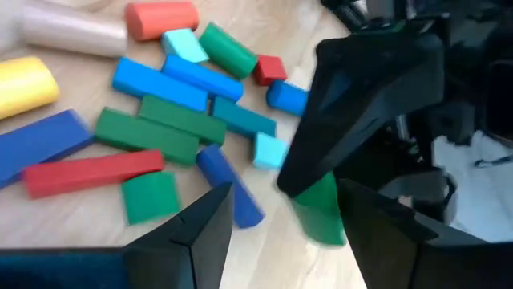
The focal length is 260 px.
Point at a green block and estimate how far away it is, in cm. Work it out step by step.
Pixel: (125, 132)
Endpoints: (97, 122), (195, 154)
Size in pixels = sqrt((195 - 97)**2 + (154 - 122)**2) = 103 px
True size ~ 7.3 cm
Distance = focal length * true size / size in pixels = 260 * 7.3 / 103 = 18.4 cm
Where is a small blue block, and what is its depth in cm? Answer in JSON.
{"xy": [139, 80], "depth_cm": 20.7}
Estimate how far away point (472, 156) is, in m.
3.090
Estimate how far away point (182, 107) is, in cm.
22.1
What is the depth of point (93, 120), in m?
0.190
